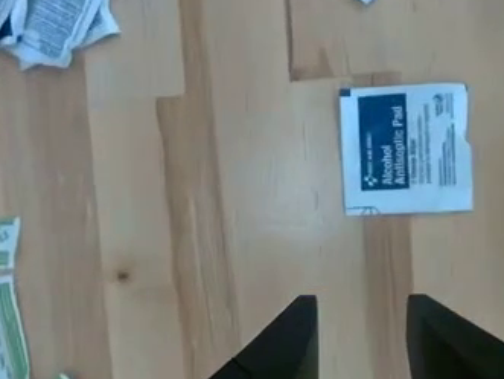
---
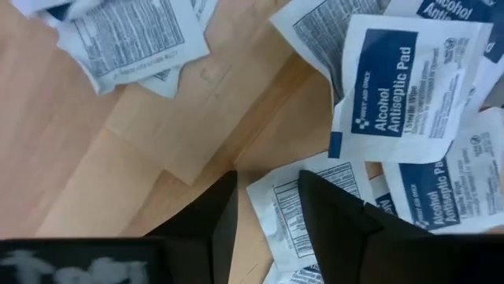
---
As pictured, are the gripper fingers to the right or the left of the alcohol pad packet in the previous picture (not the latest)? left
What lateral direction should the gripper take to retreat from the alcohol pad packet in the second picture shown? left
